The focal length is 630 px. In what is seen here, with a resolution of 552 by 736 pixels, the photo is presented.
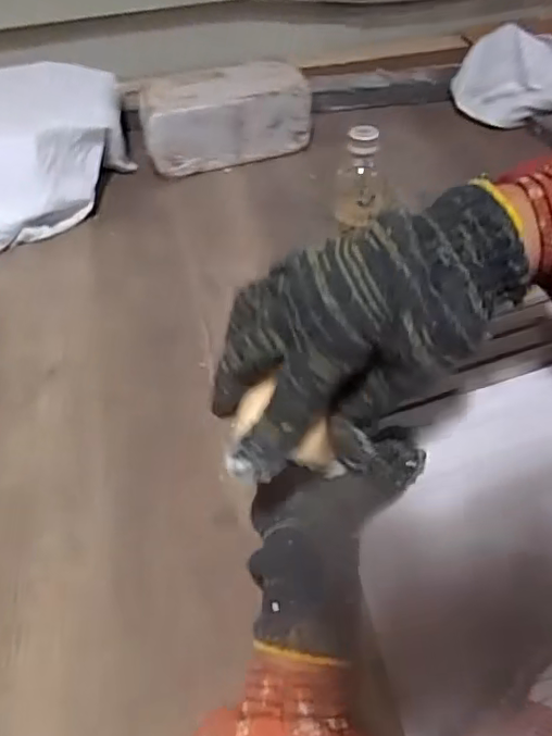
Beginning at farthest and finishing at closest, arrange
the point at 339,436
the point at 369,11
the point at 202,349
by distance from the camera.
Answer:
the point at 369,11, the point at 202,349, the point at 339,436

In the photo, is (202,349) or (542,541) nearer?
(542,541)

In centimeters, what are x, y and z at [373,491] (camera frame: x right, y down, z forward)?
(5.0, 6.3, 32.9)

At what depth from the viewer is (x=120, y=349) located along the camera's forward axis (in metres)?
0.664

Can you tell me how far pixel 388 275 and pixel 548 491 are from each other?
7.22 inches

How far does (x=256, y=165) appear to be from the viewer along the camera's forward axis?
0.921 meters

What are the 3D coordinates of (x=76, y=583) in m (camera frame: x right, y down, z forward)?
(-0.153, 0.165, 0.498)

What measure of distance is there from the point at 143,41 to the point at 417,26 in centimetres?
51.1

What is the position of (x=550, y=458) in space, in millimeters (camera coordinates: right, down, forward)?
(156, 51, 361)

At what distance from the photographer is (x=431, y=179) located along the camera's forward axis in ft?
3.275

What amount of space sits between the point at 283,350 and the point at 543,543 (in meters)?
0.195

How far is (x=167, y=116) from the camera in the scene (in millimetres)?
840

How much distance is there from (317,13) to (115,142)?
0.519 m

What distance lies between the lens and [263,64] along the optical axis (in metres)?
0.895

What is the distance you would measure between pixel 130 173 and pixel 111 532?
0.580 metres

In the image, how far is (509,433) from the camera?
1.167 feet

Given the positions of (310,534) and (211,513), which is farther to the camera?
(211,513)

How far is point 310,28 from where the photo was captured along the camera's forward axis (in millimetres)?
1133

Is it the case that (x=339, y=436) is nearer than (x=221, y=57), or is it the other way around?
(x=339, y=436)

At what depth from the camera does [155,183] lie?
34.98 inches

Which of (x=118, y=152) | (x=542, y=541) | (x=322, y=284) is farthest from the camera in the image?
(x=118, y=152)

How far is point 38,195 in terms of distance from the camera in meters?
0.803
